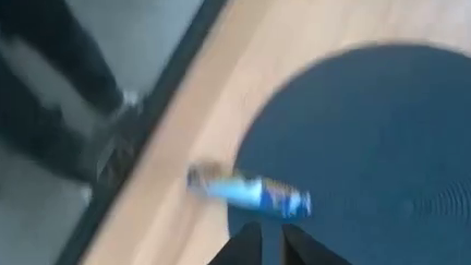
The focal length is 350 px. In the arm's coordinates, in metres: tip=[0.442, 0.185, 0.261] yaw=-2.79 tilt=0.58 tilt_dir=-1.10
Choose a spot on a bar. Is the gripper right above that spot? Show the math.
Bar: at (254, 193)
Going straight down, the gripper lands at: (265, 255)
Gap right in the picture ~ -0.011 m
Gap up in the picture ~ 0.060 m
Picture right, in the arm's axes = (cos(yaw), sin(yaw)) = (cos(-2.79), sin(-2.79)) = (-0.939, -0.344)
Picture up, in the arm's axes = (-sin(yaw), cos(yaw)) = (0.344, -0.939)
Move = gap right * picture right + gap up * picture up = -0.011 * (-0.939, -0.344) + 0.060 * (0.344, -0.939) = (0.031, -0.053) m
New position = tip + move = (0.442, 0.185) + (0.031, -0.053) = (0.473, 0.132) m
Distance to move = sqrt(0.031**2 + (-0.053)**2) = 0.061 m
Lined up (within 0.02 m)? 0.061 >= 0.02, so no
